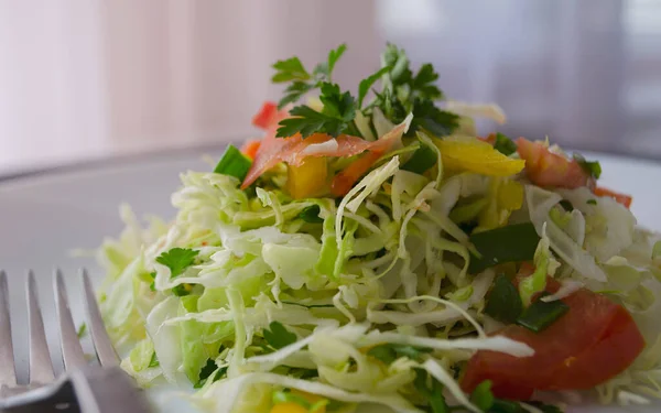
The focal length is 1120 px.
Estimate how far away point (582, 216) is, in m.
0.363
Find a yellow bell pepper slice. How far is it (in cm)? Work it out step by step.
Position in the image: (476, 156)
Edge pixels: (434, 142), (522, 169)
Apparent span = sqrt((522 - 434)**2 + (169 - 142)**2) = 92 px
Actual span ~ 3.0 cm
Distance = focal length * actual span / apparent span = 1120 * 3.0 / 92 = 36.5 cm
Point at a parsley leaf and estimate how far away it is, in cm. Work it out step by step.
Position in the image: (323, 119)
Edge pixels: (275, 133), (355, 101)
Apparent span = sqrt((355 - 275)**2 + (133 - 101)**2) = 86 px
Actual span ~ 2.8 cm
Distance = focal length * actual span / apparent span = 1120 * 2.8 / 86 = 36.5 cm
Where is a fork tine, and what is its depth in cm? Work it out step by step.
Position in the image: (38, 338)
Edge pixels: (30, 271), (43, 382)
Apparent span = sqrt((43 - 30)**2 + (382 - 271)**2) = 112 px
Actual span ~ 3.4 cm
Distance = focal length * actual span / apparent span = 1120 * 3.4 / 112 = 34.0 cm
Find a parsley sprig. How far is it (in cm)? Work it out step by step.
Position in the image: (346, 106)
Edge pixels: (284, 95), (441, 97)
Apparent span = sqrt((441 - 284)**2 + (97 - 95)**2) = 157 px
Actual span ~ 5.3 cm
Distance = focal length * actual span / apparent span = 1120 * 5.3 / 157 = 37.8 cm
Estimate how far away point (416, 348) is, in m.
0.313
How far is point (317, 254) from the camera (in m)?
0.337
